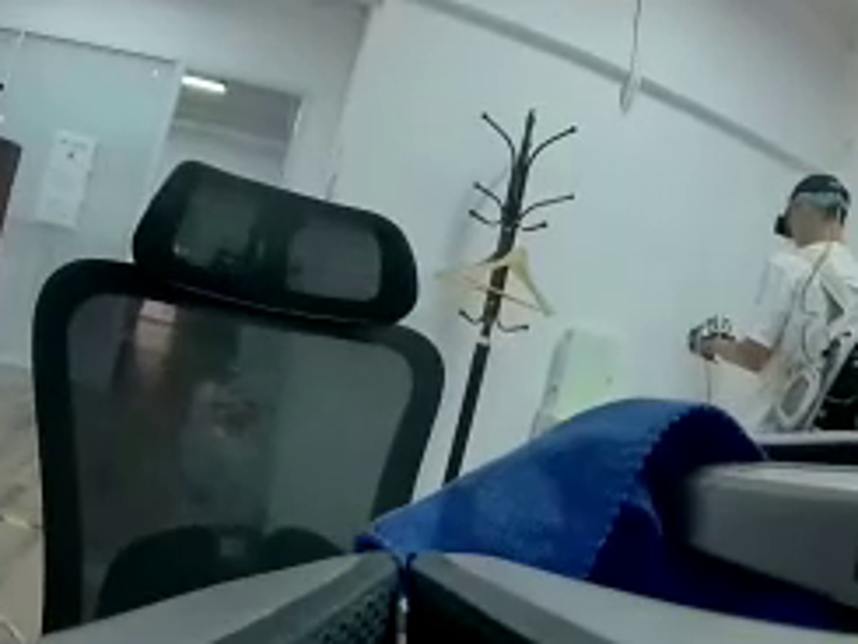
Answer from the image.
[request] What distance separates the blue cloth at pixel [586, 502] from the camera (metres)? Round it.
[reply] 0.13 m
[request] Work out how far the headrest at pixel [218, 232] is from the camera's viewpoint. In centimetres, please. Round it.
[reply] 61 cm
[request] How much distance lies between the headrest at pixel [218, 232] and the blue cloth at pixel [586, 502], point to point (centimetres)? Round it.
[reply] 57 cm
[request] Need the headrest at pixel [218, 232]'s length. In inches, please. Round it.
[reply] 13 in
